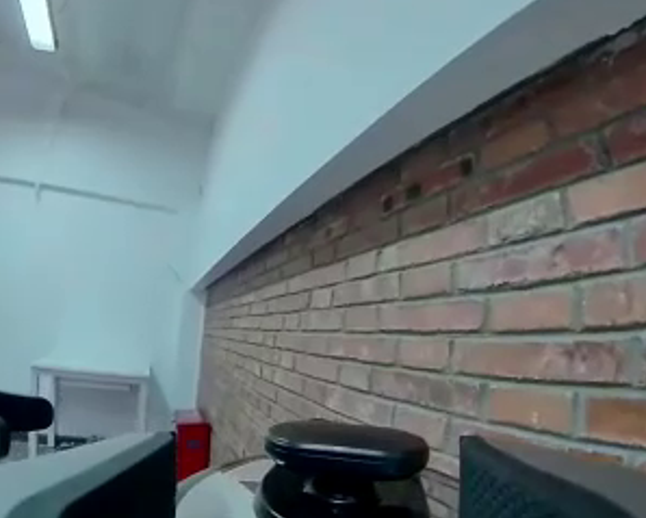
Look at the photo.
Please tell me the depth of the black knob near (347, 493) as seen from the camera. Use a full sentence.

The distance from the camera to the black knob near (347, 493) comes out to 0.16 m.

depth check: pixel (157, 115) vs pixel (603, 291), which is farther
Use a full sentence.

Comparing pixel (157, 115) with pixel (603, 291), the object at greater depth is pixel (157, 115).

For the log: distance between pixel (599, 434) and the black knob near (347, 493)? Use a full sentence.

Taking depth into account, pixel (599, 434) and the black knob near (347, 493) are 0.29 m apart.

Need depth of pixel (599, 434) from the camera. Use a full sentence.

The camera sees pixel (599, 434) at a depth of 0.25 m.

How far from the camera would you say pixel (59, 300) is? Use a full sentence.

The camera sees pixel (59, 300) at a depth of 2.17 m.

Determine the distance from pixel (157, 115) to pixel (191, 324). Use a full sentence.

distance from pixel (157, 115) to pixel (191, 324) is roughly 2.01 m

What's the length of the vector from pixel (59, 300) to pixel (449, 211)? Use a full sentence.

Pixel (59, 300) and pixel (449, 211) sit about 2.87 m from each other.

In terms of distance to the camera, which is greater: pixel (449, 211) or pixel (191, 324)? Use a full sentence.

When pixel (449, 211) and pixel (191, 324) are compared by camera distance, the farther is pixel (191, 324).

